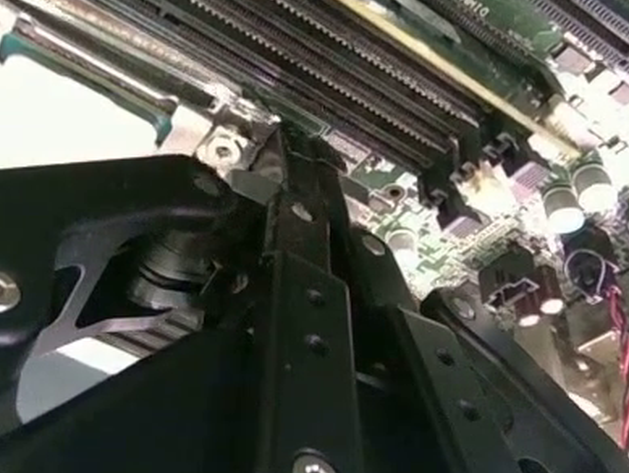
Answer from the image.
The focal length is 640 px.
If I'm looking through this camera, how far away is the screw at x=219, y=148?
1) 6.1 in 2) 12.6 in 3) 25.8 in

1

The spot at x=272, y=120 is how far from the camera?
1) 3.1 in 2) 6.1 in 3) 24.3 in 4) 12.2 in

2

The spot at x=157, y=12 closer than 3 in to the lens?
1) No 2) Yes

1

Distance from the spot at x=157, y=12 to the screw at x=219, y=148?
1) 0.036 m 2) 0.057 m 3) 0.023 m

1

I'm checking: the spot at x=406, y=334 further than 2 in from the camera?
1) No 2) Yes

2

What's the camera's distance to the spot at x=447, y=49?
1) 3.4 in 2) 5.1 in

2

